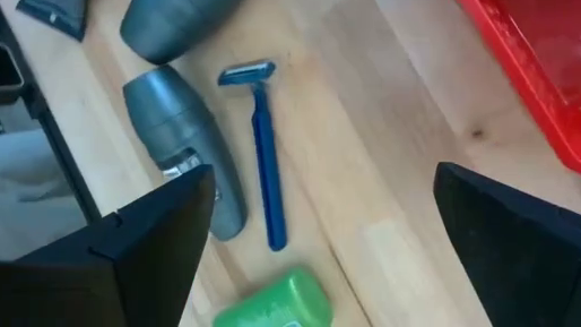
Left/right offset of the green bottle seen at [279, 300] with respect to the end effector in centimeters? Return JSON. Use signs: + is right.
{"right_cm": -2.3}
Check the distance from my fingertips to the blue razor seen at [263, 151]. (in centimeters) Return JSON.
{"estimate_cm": 11.8}
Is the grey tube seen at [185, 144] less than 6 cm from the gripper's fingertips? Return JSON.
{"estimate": false}
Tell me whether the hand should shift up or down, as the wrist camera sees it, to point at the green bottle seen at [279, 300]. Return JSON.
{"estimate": "down"}
